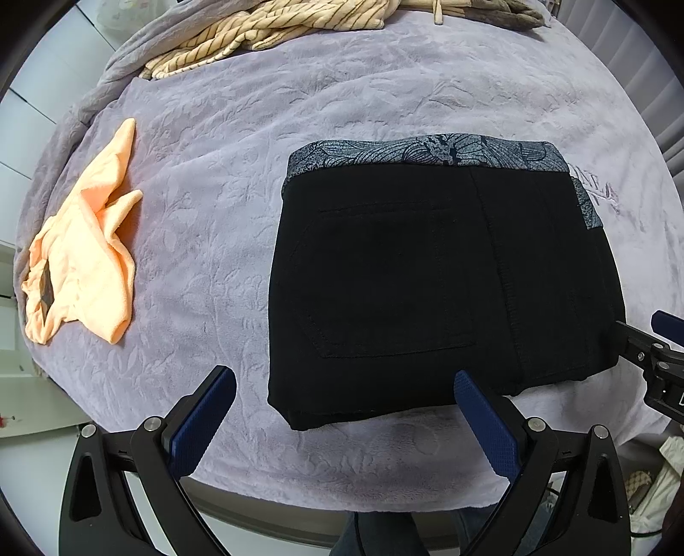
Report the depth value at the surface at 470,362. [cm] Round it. approximately 14 cm
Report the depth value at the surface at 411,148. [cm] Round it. approximately 16 cm
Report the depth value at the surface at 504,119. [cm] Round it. approximately 22 cm
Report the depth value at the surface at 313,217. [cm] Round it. approximately 17 cm
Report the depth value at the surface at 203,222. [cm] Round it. approximately 24 cm
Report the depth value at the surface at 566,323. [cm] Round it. approximately 13 cm
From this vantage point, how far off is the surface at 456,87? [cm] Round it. approximately 22 cm
